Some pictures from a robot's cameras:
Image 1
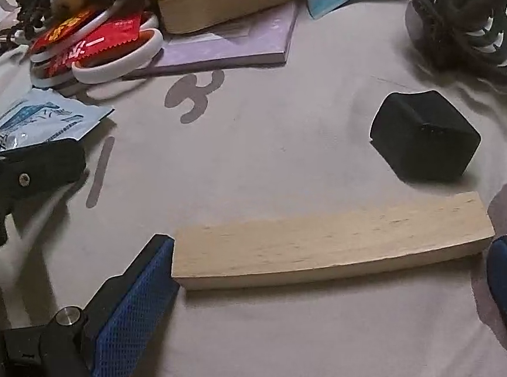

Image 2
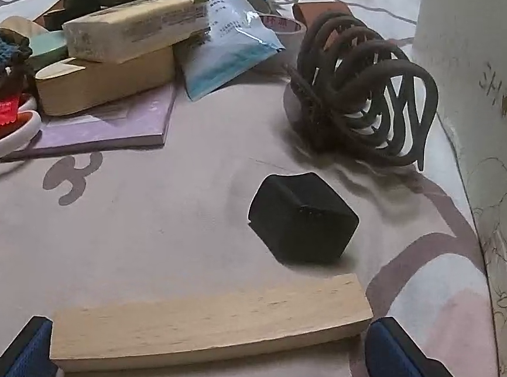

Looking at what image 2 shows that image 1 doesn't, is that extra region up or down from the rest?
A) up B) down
A) up

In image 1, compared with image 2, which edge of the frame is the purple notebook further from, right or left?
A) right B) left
B) left

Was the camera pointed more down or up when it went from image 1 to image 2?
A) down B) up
B) up

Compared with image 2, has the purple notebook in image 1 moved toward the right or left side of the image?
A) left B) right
B) right

